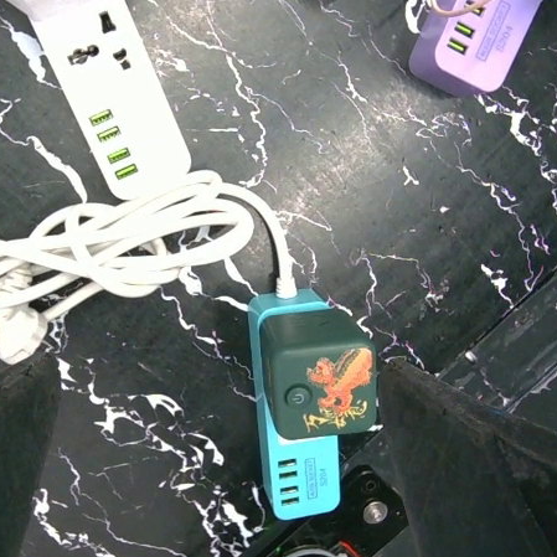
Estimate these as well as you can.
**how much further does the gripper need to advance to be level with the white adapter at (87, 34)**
Something like 202 mm.

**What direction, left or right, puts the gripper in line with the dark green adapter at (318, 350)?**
I'd say right.

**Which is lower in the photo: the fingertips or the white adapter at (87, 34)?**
In the photo, the fingertips appear lower than the white adapter at (87, 34).

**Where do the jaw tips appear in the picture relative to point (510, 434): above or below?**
In the picture, the jaw tips are above point (510, 434).

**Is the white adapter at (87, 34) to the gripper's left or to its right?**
I'm going with left.

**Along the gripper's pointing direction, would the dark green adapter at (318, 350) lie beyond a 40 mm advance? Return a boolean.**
True

